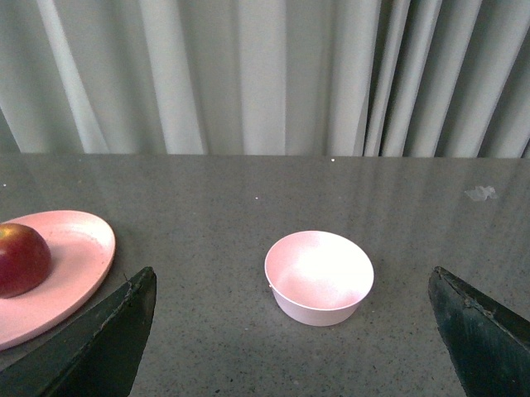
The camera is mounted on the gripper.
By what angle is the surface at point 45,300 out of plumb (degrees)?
89
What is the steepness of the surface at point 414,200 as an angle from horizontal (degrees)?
0
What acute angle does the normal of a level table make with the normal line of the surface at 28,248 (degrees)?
67
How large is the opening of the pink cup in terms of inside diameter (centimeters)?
12
